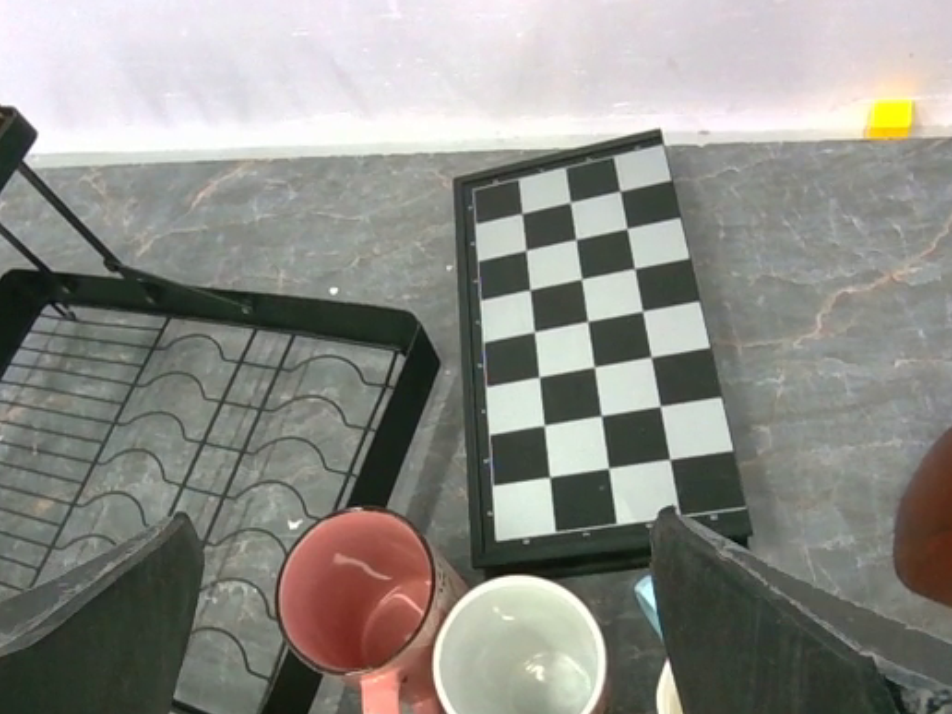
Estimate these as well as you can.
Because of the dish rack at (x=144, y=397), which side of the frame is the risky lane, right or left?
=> Left.
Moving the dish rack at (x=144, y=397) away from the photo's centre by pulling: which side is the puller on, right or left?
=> Left.
